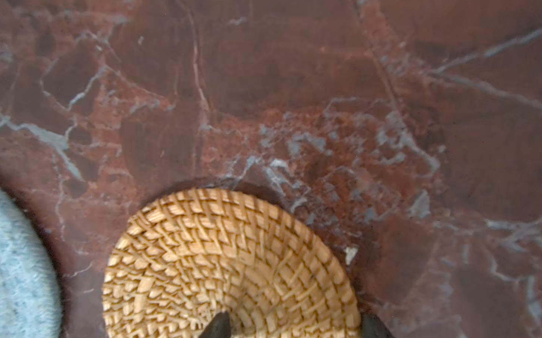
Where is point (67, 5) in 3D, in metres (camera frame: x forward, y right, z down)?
(0.099, -0.072, -0.054)

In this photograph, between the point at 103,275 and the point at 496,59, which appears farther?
the point at 103,275

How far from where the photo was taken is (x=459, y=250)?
8.0cm

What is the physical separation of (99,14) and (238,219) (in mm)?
83

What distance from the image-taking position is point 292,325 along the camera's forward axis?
0.302 ft

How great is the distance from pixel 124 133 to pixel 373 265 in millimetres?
104

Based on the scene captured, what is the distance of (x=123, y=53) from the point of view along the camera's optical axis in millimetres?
97

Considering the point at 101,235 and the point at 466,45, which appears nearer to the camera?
the point at 466,45

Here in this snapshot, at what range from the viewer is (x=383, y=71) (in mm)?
78

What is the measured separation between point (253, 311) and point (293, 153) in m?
0.06

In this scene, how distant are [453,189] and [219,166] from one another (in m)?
0.08

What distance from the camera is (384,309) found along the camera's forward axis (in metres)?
0.09

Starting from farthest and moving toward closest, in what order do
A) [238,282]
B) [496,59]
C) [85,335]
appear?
[85,335] > [238,282] > [496,59]

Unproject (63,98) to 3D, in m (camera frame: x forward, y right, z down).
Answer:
(0.105, -0.079, -0.025)

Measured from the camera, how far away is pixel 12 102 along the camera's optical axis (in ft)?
0.36

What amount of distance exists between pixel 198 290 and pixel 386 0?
11.4 cm

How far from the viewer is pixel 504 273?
3.07 inches

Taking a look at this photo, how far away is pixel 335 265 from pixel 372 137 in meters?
0.04

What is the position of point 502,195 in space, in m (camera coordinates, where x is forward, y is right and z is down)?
(0.075, 0.075, 0.008)

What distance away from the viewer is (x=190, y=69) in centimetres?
9.2

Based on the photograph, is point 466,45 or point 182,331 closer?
point 466,45

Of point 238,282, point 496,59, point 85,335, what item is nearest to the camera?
point 496,59

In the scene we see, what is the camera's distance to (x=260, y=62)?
8.6 cm
